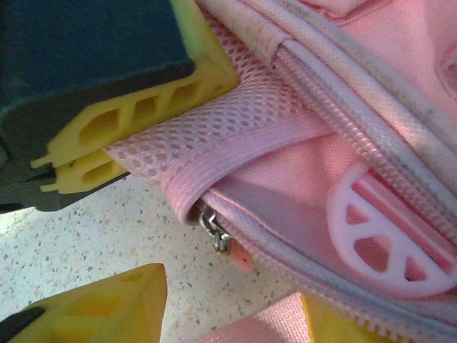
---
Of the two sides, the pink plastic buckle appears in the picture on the right.
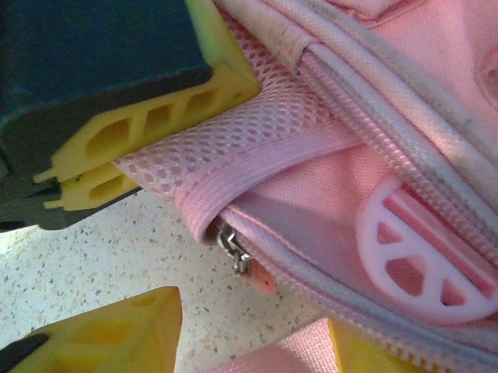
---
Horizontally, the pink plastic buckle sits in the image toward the right.
